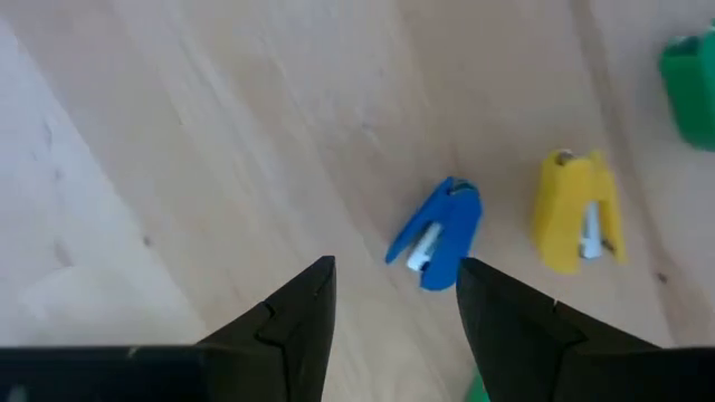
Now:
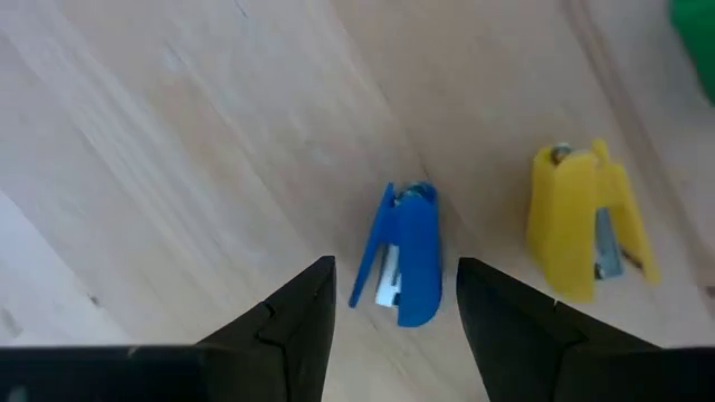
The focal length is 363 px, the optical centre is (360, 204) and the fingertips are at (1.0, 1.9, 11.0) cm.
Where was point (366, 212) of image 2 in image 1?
[407, 191]
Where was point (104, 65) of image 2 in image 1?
[199, 45]
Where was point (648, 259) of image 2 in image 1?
[620, 245]
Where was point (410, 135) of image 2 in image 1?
[448, 130]
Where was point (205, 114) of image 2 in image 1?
[280, 95]
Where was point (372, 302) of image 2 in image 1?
[403, 264]
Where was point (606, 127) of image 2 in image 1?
[599, 140]
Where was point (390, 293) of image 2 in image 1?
[420, 260]
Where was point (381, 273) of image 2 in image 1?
[417, 243]
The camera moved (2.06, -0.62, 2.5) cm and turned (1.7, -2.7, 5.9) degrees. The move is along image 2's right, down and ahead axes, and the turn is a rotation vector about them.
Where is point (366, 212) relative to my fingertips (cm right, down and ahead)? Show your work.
Same point in image 1: (407, 191)
Lens distortion: small
Without the rotation = (407, 191) rotated by (-1.7, 2.7, -5.9) degrees = (423, 196)
Disparity in x = 423 - 366 = 57 px
Pixels from centre = 423 - 360 = 63 px
Depth = (focal length × move right - pixels from centre × move ahead) / disparity = (363 × 2.06 - 63 × 2.5) / 57 = (747.78 - 157.5) / 57 = 590.28 / 57 = 10.4 cm
Right of the camera = (x - centre x) × depth / focal length = (366 - 360) × 10.4 / 363 = 0.2 cm
Down from the camera = (y - centre y) × depth / focal length = (212 - 204) × 10.4 / 363 = 0.2 cm
Offset = (right, down, depth) - fingertips = (0.2, 0.2, 10.4) - (1.0, 1.9, 11.0) = (-0.8, -1.7, -0.6) cm
If I closed now, would that point be between the fingertips? maybe
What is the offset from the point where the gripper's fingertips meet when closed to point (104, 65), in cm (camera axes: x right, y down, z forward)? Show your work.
Same point in image 1: (199, 45)
Lens distortion: small
Without the rotation = (199, 45) rotated by (-1.7, 2.7, -5.9) degrees = (206, 77)
Disparity in x = 206 - 104 = 102 px
Pixels from centre = 206 - 360 = -154 px
Depth = (focal length × move right - pixels from centre × move ahead) / disparity = (363 × 2.06 - (-154) × 2.5) / 102 = (747.78 - (-385)) / 102 = 1132.78 / 102 = 11.1 cm
Right of the camera = (x - centre x) × depth / focal length = (104 - 360) × 11.1 / 363 = -7.8 cm
Down from the camera = (y - centre y) × depth / focal length = (65 - 204) × 11.1 / 363 = -4.3 cm
Offset = (right, down, depth) - fingertips = (-7.8, -4.3, 11.1) - (1.0, 1.9, 11.0) = (-8.8, -6.2, 0.1) cm
If I closed now, would that point be between the fingertips? no
